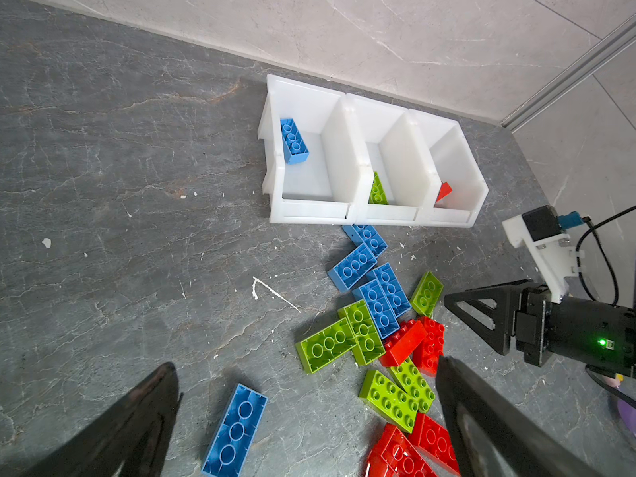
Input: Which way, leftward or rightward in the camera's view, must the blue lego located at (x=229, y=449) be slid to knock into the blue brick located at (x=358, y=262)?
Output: Rightward.
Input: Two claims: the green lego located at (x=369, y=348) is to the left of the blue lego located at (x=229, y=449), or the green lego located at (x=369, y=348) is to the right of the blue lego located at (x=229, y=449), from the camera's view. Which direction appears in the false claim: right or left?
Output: Left.
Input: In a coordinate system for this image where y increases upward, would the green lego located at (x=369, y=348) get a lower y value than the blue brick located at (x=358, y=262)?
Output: Yes.
